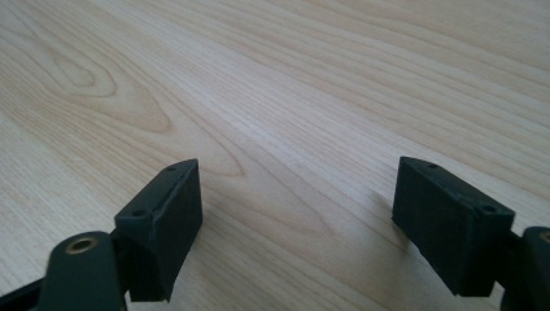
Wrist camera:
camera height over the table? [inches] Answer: 4.1
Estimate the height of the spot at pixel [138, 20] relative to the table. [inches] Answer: 0.0
